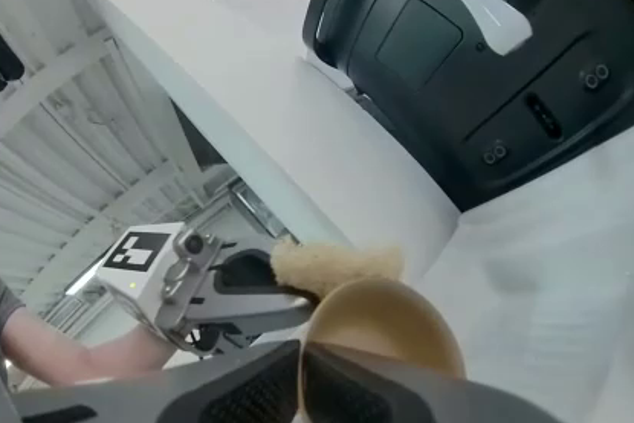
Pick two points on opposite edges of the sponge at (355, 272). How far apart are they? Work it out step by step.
Physical size ≈ 7.9 cm
Opposite edges: (273, 268), (402, 275)
Size in the image = √((402 - 273)² + (275 - 268)²) = 129 px
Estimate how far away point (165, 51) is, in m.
0.398
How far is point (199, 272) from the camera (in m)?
0.187
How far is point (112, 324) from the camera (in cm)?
260.1
